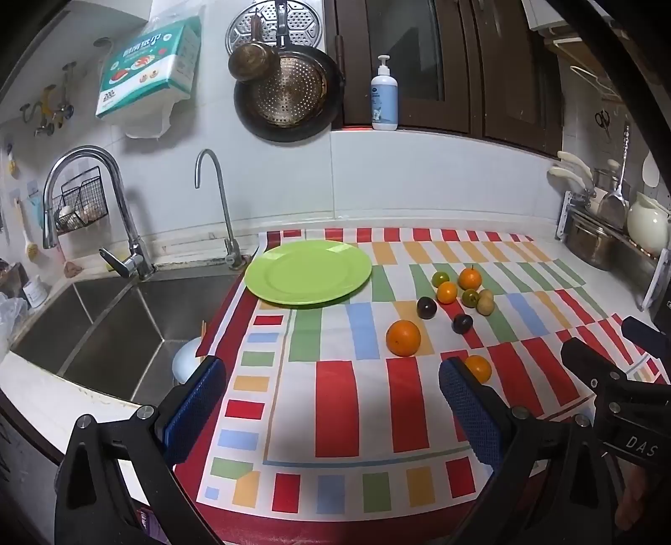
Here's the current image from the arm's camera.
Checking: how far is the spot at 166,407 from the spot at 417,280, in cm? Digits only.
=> 42.0
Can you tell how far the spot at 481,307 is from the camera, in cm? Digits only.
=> 33.3
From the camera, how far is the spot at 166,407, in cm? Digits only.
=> 6.5
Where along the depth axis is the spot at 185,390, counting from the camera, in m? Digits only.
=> 0.075
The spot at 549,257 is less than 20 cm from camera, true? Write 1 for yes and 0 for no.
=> 0
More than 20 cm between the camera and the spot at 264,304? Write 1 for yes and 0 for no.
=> 1
